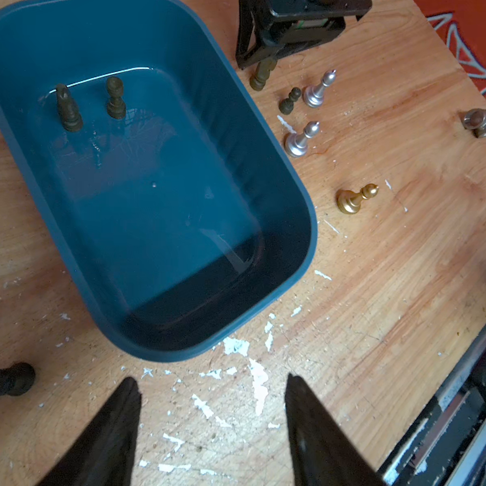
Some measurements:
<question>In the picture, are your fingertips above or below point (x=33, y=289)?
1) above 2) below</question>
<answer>2)</answer>
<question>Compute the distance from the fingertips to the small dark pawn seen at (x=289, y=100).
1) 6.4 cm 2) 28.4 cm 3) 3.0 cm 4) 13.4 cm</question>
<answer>2)</answer>
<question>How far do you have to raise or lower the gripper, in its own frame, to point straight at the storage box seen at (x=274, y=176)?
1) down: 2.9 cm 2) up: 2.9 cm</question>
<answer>2)</answer>
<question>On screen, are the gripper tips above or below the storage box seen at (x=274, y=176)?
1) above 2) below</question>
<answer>2)</answer>
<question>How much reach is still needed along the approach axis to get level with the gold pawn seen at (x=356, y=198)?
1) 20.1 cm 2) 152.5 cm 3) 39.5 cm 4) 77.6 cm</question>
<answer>1)</answer>
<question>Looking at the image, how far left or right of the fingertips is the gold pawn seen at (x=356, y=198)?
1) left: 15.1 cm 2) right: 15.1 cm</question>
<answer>2)</answer>
